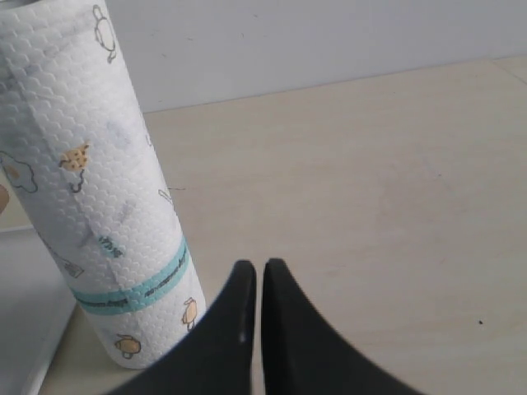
Operator: Where in the image do you see the roll, and how far from the camera (in cm)? Answer "missing" if you can't see it.
Robot: [91, 198], 22.1 centimeters
